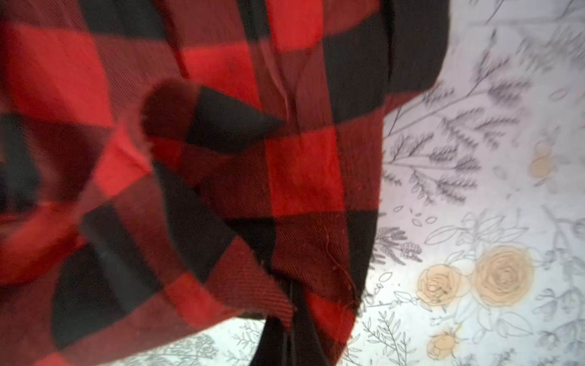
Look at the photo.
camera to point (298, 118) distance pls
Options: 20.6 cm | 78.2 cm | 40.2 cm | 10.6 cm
10.6 cm
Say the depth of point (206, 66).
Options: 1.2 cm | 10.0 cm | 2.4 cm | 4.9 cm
10.0 cm
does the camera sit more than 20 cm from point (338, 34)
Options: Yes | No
No
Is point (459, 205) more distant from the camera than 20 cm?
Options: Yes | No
No
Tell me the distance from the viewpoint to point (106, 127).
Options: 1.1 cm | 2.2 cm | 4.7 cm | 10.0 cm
10.0 cm
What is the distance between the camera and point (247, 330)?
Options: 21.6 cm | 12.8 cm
12.8 cm
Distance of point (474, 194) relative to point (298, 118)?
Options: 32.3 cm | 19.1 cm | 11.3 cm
11.3 cm
